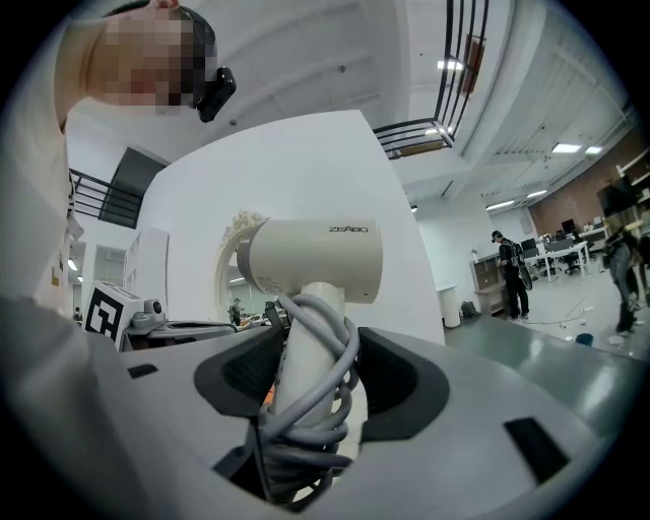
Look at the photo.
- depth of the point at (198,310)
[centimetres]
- Maybe 73.1 centimeters.
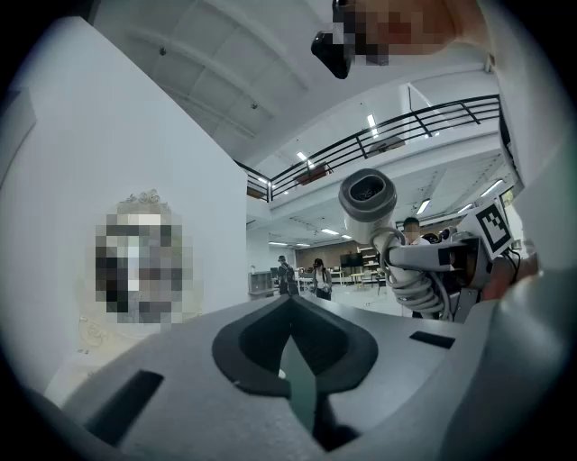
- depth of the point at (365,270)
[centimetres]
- Maybe 551.9 centimeters.
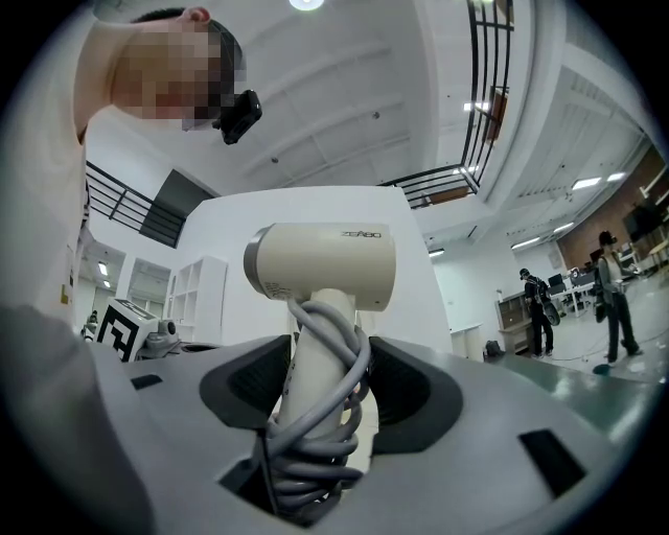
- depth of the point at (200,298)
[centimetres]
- Maybe 111.2 centimeters.
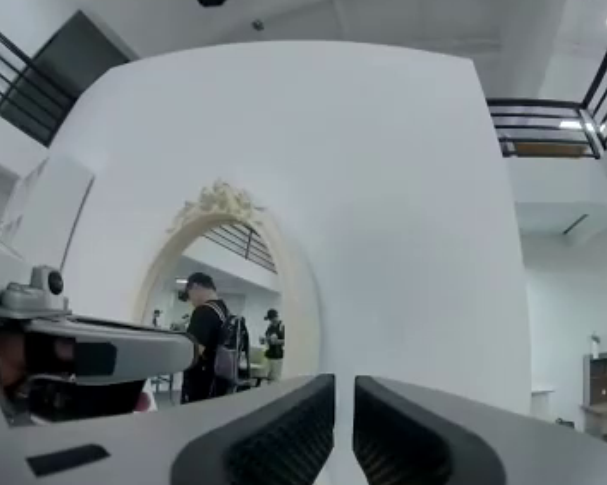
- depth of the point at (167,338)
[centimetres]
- Maybe 16.2 centimeters.
